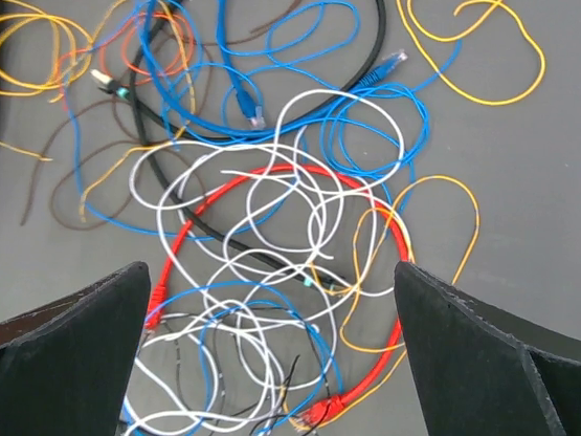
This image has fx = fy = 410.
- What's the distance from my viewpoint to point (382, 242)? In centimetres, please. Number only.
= 32.3
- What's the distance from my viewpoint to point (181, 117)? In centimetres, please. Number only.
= 37.6
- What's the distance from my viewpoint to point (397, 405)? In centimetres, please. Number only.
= 30.3
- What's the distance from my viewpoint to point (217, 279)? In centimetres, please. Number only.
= 34.8
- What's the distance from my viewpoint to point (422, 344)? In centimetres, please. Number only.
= 12.1
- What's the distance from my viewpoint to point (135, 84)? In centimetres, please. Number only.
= 39.9
